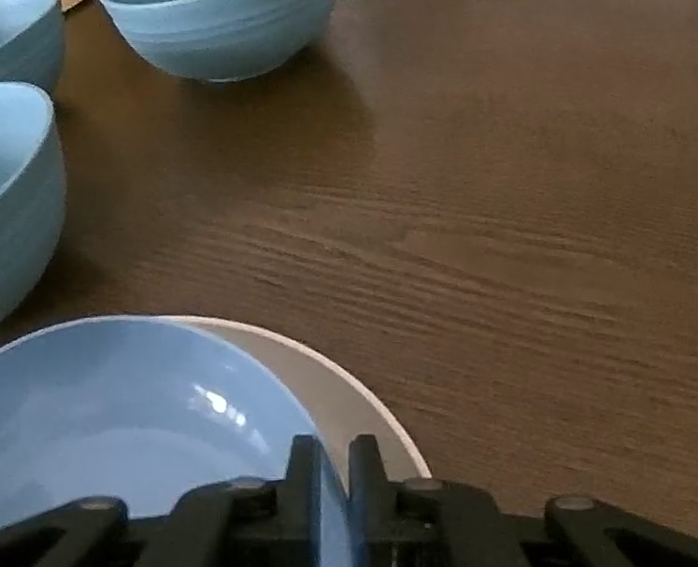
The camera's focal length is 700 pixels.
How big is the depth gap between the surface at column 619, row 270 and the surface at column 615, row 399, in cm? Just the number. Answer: 3.9
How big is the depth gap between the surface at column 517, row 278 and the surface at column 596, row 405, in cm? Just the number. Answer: 4.5
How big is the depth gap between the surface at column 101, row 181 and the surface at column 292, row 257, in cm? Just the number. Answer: 6.9
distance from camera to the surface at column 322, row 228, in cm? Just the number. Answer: 29.6
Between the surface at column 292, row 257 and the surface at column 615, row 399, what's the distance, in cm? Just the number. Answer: 14.1
